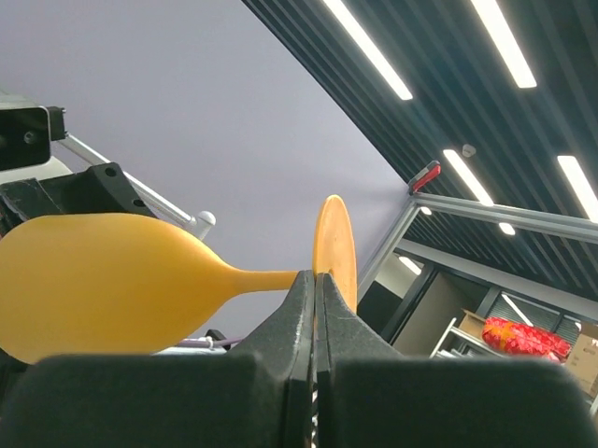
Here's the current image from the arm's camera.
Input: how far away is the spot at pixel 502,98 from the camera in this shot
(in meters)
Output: 2.741 m.
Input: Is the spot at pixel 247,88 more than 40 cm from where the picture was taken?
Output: Yes.
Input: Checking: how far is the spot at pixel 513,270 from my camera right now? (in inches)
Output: 230.6 in.
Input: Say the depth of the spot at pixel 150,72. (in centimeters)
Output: 75.3 cm.
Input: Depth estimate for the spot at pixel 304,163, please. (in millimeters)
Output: 947 mm.
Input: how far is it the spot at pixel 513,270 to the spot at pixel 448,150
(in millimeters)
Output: 3019 mm.
